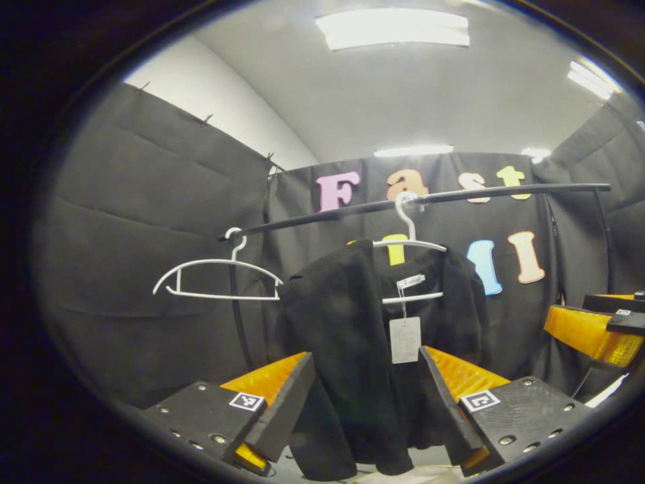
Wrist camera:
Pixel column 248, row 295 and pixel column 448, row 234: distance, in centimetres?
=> 113.8cm.
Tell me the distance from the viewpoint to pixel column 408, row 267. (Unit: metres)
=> 0.367m.
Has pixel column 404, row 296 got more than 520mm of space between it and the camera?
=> No.
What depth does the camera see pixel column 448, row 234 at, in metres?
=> 0.968m.
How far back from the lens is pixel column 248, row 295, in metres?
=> 1.119m.
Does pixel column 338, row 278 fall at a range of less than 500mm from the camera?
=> Yes.
